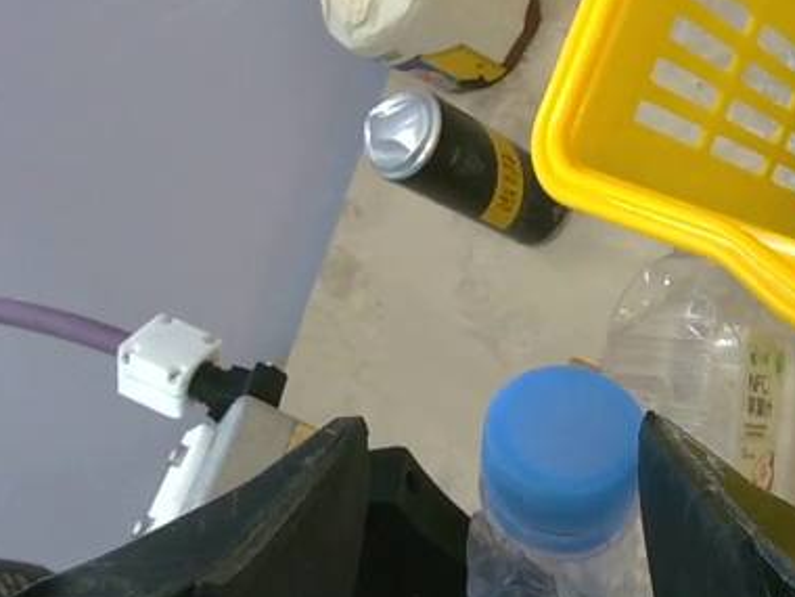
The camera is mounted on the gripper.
Since the yellow basket near (710, 86) won't move, the blue cap near (561, 426) must go to the right in the image to meet it.
Pushing the yellow basket near (710, 86) to the blue cap near (561, 426) moves it, in depth from the camera, closer
The vertical direction in the picture that takes the blue cap near (561, 426) to the yellow basket near (710, 86) is up.
